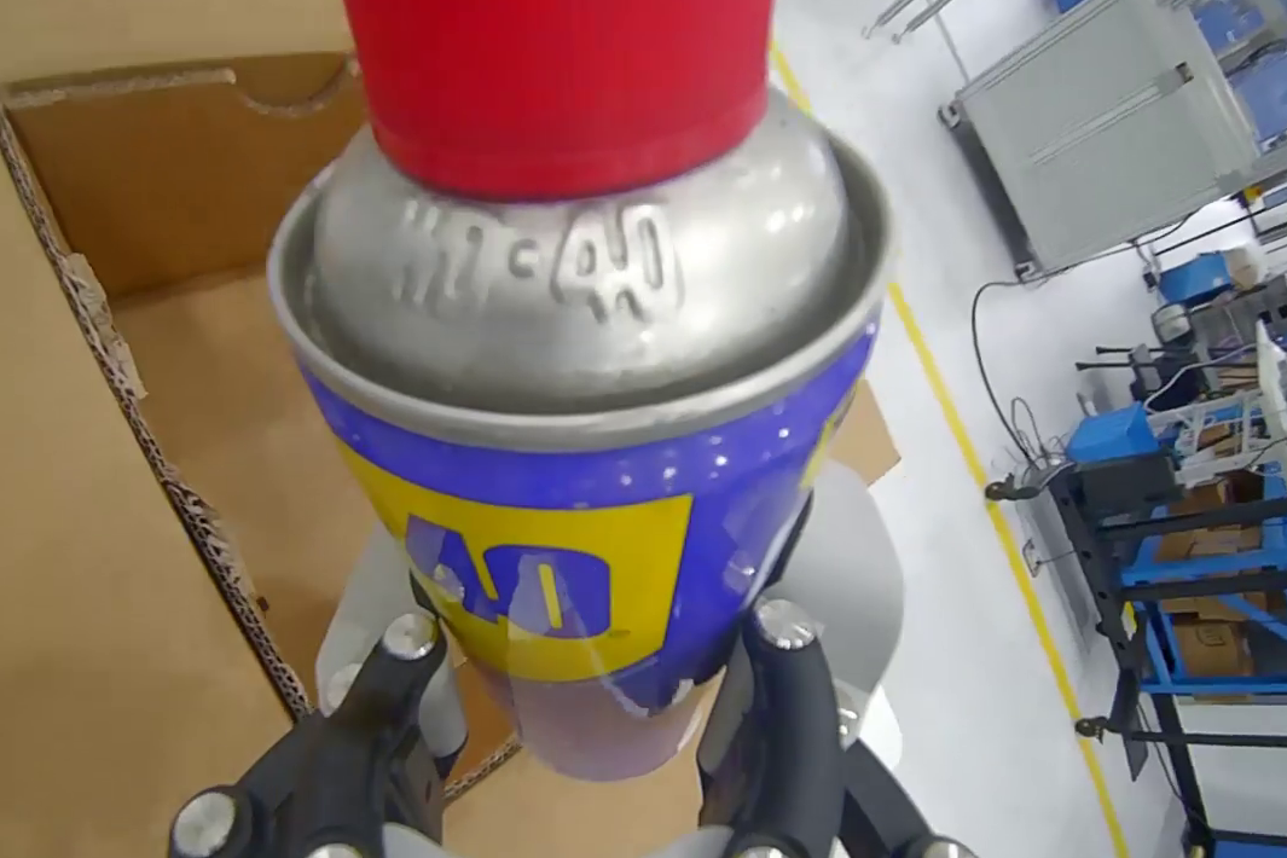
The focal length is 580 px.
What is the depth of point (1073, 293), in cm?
316.0
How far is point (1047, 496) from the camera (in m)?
2.268
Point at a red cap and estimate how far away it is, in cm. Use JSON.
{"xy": [560, 19], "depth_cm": 4.0}
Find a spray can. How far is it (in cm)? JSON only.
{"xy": [595, 442], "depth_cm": 5.0}
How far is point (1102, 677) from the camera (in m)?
2.286
